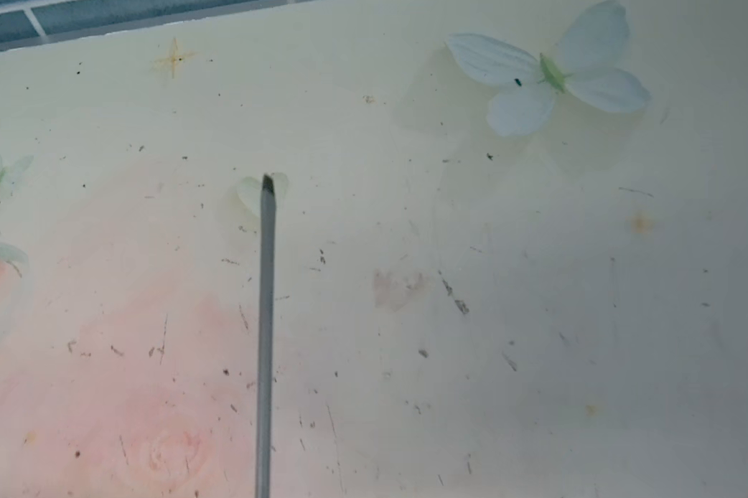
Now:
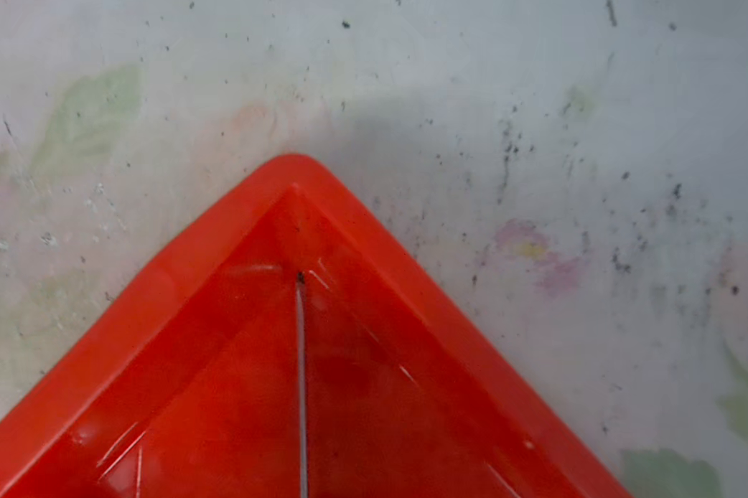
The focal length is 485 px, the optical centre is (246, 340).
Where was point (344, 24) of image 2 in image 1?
out of view
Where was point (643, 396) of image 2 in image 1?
out of view
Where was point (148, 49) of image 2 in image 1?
out of view
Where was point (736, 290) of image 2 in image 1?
out of view
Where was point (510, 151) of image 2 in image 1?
out of view
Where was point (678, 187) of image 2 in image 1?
out of view
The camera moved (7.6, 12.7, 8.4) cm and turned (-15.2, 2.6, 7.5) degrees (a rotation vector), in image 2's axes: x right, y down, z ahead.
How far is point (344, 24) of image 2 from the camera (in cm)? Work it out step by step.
Same point in image 1: out of view, so can't triangulate
Depth ≈ 16.4 cm
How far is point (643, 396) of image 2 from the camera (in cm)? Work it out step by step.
Same point in image 1: out of view, so can't triangulate
Depth ≈ 14.1 cm
